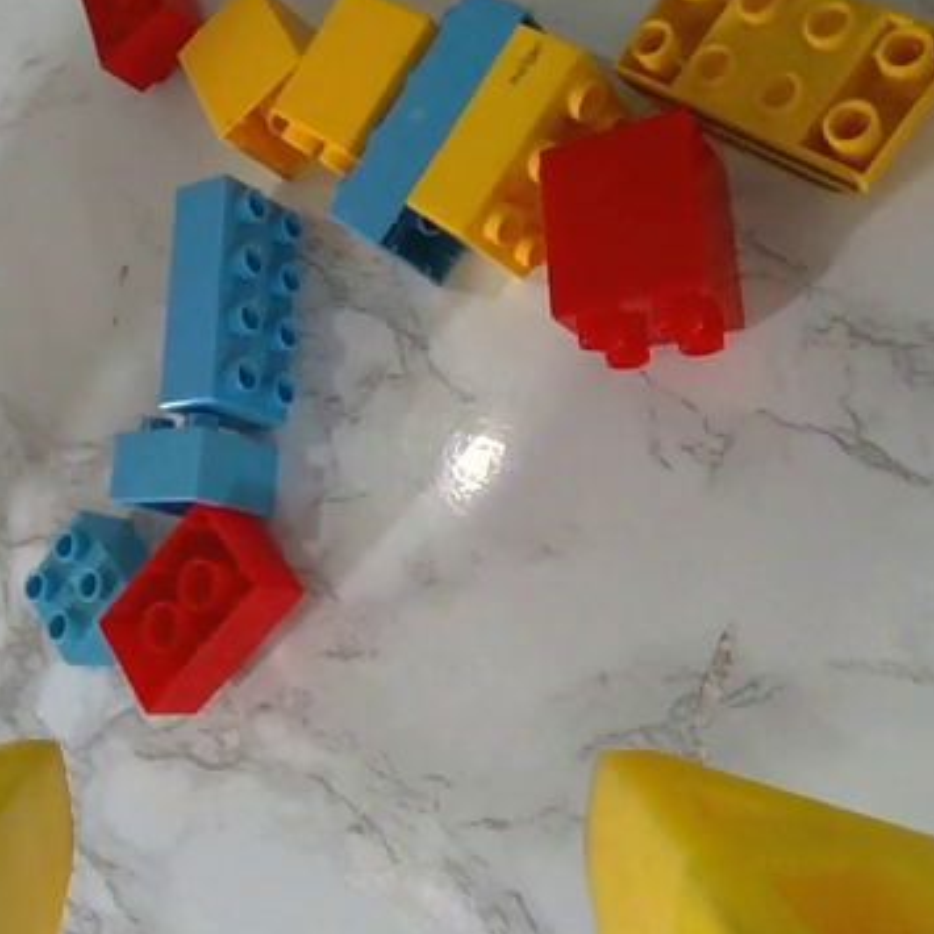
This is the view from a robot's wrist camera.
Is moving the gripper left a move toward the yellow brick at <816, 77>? No
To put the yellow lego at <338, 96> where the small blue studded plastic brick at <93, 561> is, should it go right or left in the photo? Left
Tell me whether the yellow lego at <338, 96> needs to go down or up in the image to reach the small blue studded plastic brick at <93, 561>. Down
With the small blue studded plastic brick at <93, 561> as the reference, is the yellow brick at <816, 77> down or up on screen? Up
